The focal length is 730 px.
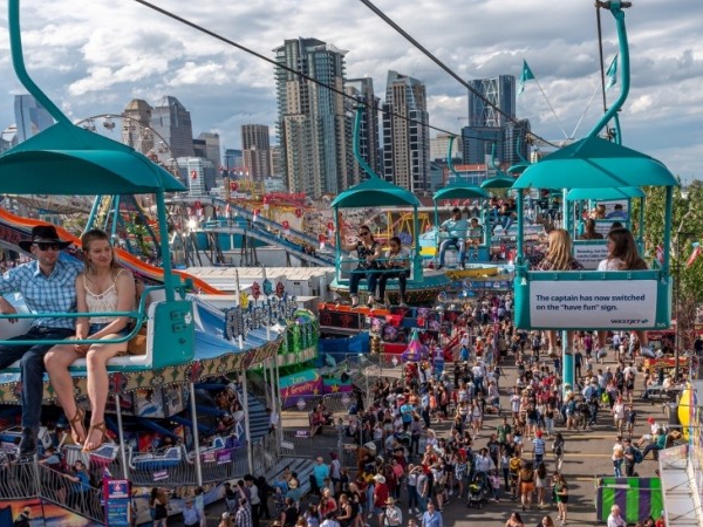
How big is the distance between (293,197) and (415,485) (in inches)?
2563

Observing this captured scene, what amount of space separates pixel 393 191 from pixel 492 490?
752cm

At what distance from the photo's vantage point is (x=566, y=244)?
37.3 ft

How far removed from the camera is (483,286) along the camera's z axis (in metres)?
26.0

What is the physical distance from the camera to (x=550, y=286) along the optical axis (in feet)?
34.3

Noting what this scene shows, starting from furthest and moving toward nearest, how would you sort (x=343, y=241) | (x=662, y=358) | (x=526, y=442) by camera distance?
(x=343, y=241) > (x=662, y=358) > (x=526, y=442)

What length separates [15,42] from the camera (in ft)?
15.8

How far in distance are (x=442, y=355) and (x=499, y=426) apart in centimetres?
599

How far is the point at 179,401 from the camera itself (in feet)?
60.9

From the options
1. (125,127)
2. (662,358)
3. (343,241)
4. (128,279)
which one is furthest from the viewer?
(343,241)

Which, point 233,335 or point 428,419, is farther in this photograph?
point 428,419

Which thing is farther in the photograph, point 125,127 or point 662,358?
point 125,127

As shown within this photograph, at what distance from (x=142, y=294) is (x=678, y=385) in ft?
73.3

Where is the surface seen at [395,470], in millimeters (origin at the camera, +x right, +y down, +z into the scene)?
(1007, 4679, 16462)

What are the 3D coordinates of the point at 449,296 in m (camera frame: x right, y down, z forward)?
(5.29, 1.80, 39.19)

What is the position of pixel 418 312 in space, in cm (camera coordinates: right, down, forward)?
(254, 182, 2730)

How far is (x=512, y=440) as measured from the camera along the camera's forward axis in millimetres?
18648

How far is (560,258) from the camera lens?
37.3 ft

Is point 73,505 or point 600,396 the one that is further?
point 600,396

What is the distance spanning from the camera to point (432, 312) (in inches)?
1178

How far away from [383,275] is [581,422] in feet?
23.6

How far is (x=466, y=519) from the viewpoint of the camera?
1552 cm

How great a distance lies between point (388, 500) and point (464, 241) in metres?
16.9
